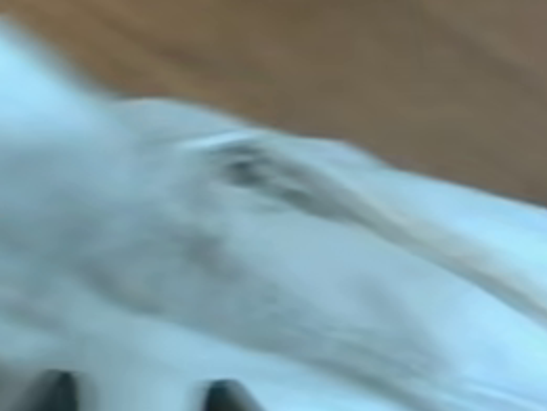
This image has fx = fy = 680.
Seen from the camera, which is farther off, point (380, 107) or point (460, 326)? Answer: point (380, 107)
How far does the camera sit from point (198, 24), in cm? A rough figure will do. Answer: 25 centimeters
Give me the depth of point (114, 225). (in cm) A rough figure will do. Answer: 21 centimeters
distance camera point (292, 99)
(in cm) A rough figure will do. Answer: 25 centimeters
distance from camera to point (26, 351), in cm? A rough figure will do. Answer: 19 centimeters
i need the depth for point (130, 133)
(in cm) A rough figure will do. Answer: 22 centimeters
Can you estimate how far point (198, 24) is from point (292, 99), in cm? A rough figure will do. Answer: 4 centimeters
